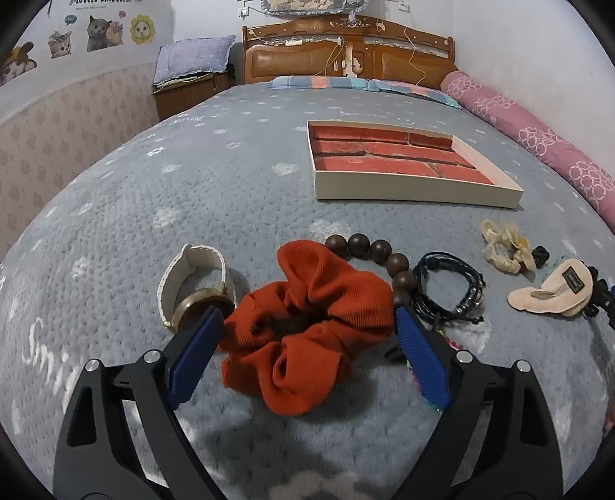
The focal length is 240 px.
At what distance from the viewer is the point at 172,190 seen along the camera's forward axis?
286 millimetres

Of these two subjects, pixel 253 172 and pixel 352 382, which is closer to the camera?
pixel 352 382

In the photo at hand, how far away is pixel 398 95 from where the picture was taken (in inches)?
45.70

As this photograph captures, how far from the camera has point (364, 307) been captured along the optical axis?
10.7cm

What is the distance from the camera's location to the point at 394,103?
923 mm

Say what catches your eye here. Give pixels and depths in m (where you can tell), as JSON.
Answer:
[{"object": "black cord bracelet", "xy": [450, 292]}, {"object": "orange scrunchie", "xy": [308, 319], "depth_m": 0.127}, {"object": "wooden headboard", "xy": [346, 54], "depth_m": 1.380}, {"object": "brick-patterned tray", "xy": [404, 162], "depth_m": 0.350}, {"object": "cushion", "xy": [195, 55], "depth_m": 1.241}, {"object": "brown bead bracelet", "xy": [381, 254]}]

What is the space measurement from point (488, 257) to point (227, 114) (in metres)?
0.776

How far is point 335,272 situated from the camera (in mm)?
122

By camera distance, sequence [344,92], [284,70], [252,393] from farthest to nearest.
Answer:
1. [284,70]
2. [344,92]
3. [252,393]

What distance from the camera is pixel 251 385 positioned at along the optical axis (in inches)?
4.18

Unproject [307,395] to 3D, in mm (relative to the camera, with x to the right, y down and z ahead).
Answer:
(0, 63, 86)

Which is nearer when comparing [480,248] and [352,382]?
[352,382]

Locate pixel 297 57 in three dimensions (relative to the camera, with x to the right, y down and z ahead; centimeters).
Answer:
(-7.6, -144.1, 140.8)

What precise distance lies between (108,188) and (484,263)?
56.2 cm

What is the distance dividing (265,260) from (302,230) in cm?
4.9

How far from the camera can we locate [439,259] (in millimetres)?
186

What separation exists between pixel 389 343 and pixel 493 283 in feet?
0.427

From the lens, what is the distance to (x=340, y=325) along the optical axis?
4.35 inches
